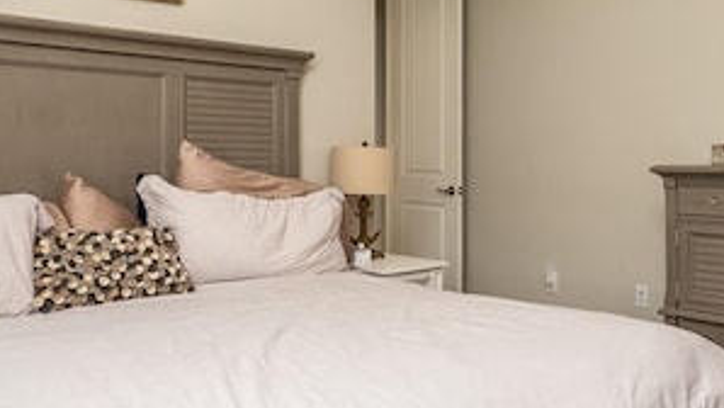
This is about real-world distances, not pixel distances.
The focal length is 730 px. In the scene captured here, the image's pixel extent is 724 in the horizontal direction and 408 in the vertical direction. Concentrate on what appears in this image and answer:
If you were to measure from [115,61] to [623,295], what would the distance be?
2632 millimetres

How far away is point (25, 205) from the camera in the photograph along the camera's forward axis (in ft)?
7.25

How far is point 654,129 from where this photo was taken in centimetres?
353

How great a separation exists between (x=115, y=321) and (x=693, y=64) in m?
2.81

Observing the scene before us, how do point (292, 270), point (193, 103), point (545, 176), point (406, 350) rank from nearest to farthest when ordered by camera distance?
point (406, 350)
point (292, 270)
point (193, 103)
point (545, 176)

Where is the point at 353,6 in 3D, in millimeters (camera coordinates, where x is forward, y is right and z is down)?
(3645, -33, -999)

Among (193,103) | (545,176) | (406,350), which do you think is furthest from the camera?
(545,176)

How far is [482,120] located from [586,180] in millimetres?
864

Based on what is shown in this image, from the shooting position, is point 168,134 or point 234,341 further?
point 168,134

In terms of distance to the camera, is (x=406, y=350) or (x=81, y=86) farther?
(x=81, y=86)

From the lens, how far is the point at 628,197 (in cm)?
367

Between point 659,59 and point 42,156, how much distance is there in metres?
2.78

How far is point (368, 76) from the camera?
3712 mm

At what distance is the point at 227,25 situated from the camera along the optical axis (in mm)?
3252

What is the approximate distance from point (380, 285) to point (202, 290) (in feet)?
1.81

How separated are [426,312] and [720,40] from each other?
2277 millimetres

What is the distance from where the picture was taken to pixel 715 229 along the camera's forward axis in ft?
9.42

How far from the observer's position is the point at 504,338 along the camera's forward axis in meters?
1.58

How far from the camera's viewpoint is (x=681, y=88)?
11.2ft

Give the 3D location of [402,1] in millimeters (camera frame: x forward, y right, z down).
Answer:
(4631, 268, -1310)

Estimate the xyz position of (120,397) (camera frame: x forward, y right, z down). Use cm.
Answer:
(125, -37, 30)

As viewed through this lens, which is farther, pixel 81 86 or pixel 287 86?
pixel 287 86

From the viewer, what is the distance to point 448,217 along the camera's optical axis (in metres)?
4.32
